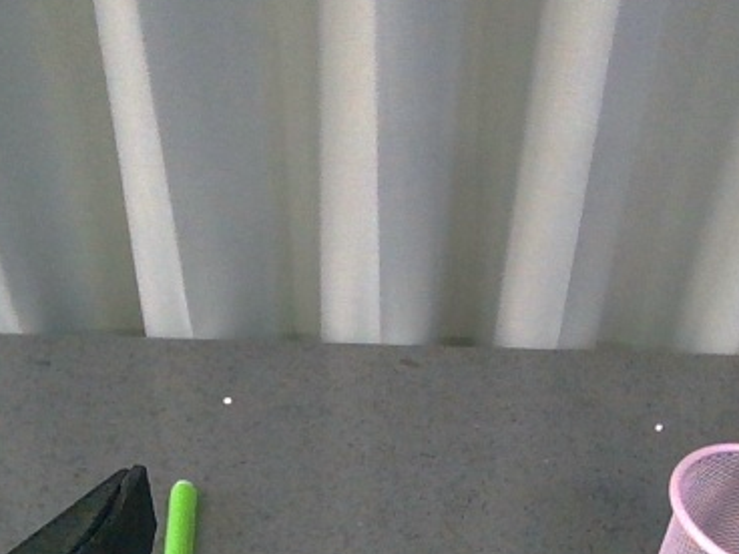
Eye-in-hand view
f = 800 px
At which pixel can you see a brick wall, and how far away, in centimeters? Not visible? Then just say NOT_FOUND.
NOT_FOUND
Camera-to-white ribbed wall at (354, 83) range? Not visible? Then just say NOT_FOUND.
Approx. 55.2 cm.
